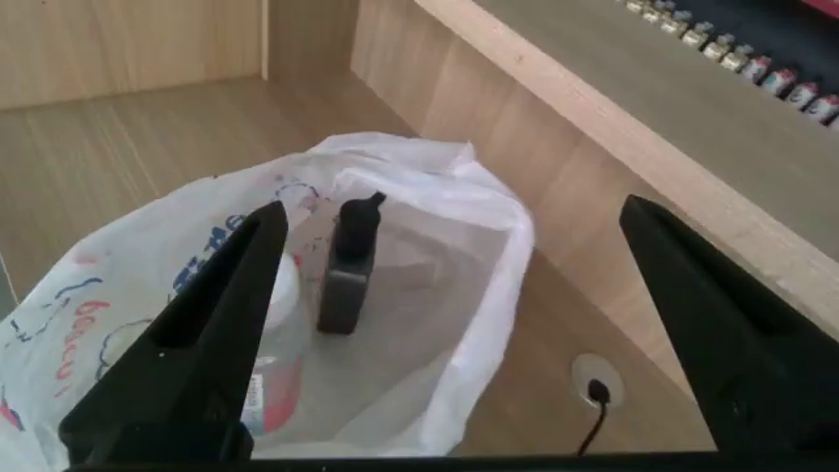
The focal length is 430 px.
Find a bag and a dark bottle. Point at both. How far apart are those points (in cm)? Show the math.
Bag: at (459, 210), depth ≈ 33.4 cm
Dark bottle: at (348, 269), depth ≈ 32.2 cm
Gap across the image ≈ 9.7 cm
Depth gap = 33.4 − 32.2 = 1.2 cm
Straight-line distance = √(gap across the image² + depth gap²) = √(9.7² + 1.2²) = 9.8 cm
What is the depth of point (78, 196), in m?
0.406
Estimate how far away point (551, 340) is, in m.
0.445
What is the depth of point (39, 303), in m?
0.203
